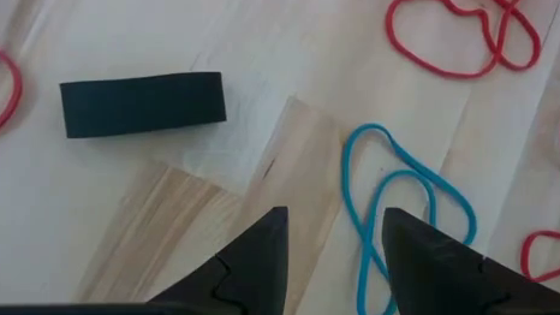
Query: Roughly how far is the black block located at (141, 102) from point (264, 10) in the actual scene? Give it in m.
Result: 0.067 meters
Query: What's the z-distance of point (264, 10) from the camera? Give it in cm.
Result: 16.7 centimeters
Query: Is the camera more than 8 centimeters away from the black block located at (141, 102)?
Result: Yes
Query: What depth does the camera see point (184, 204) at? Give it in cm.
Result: 16.0 centimeters
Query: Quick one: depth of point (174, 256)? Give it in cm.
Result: 15.9 centimeters
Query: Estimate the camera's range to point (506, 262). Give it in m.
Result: 0.207 meters
